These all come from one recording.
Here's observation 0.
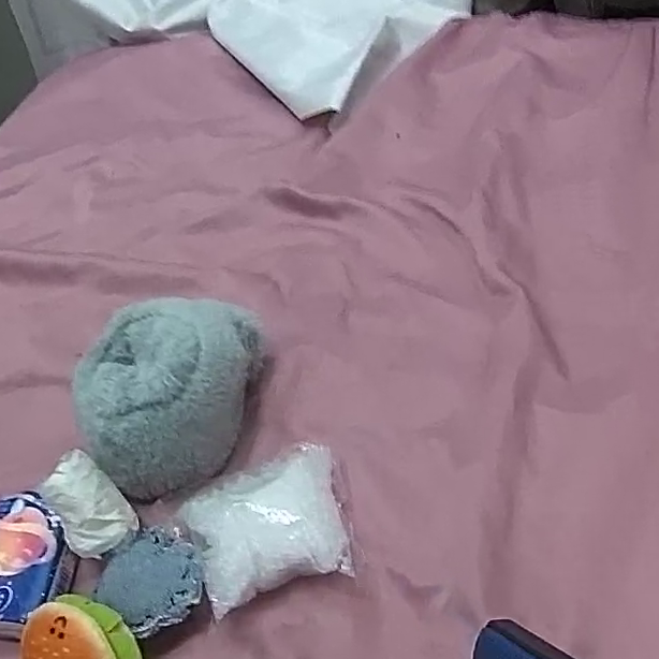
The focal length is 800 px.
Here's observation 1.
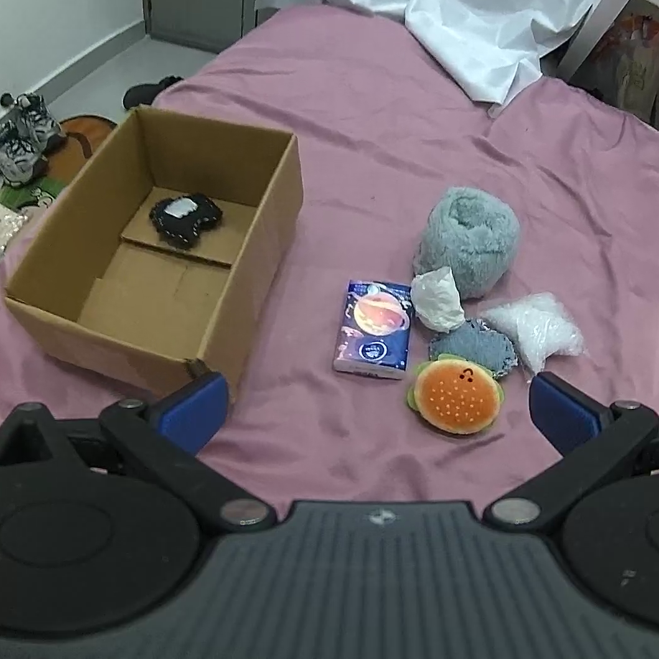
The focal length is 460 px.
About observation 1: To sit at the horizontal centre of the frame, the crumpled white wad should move left.
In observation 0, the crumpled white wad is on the left.
